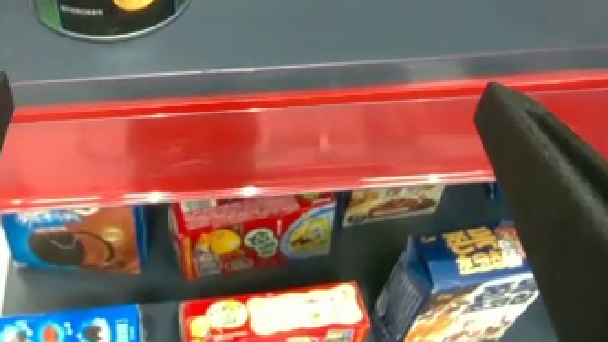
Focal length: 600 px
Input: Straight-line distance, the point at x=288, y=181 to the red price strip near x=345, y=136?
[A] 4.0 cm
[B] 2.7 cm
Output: [B]
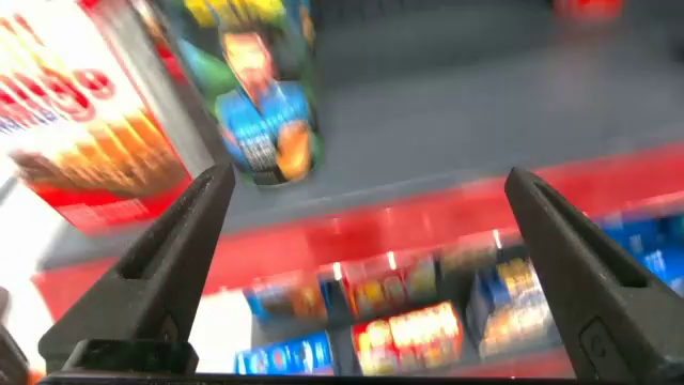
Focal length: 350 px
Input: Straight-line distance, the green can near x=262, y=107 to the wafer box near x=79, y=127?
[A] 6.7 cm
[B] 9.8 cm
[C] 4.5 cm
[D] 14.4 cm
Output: [B]
